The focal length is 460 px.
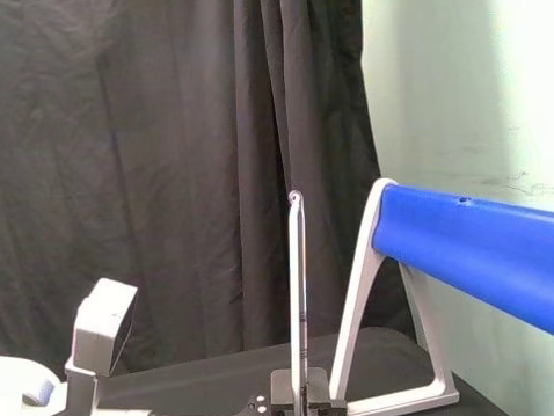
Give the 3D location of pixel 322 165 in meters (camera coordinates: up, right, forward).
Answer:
(0.085, 0.090, 0.908)

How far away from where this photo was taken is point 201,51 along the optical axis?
1128mm

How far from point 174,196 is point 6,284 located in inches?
22.52

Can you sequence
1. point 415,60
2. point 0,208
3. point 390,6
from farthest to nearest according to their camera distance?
point 0,208
point 390,6
point 415,60

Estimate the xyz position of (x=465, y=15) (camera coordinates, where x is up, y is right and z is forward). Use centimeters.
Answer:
(37.5, 36.6, 89.5)

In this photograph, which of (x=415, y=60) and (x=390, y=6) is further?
(x=390, y=6)

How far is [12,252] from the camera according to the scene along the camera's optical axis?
1.27 meters

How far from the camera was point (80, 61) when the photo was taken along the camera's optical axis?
117.4 centimetres

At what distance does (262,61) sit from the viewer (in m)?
1.02

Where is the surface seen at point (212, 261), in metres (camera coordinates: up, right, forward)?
(-0.135, -0.163, 1.150)

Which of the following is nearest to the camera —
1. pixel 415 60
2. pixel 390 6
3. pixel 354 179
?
pixel 354 179

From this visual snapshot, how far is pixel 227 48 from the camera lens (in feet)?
3.59

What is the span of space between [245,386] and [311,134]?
0.49 metres

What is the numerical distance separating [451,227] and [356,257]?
151mm

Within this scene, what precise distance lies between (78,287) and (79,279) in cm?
2.5

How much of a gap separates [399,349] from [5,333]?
117.1 centimetres

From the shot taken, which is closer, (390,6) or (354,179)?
(354,179)

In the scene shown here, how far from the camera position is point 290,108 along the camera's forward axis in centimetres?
89.9

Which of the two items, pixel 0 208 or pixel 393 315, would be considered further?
pixel 0 208

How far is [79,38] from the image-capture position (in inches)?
45.89

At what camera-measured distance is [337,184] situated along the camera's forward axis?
3.119 ft

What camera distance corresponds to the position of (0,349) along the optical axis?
131.3 cm

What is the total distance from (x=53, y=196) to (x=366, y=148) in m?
0.84
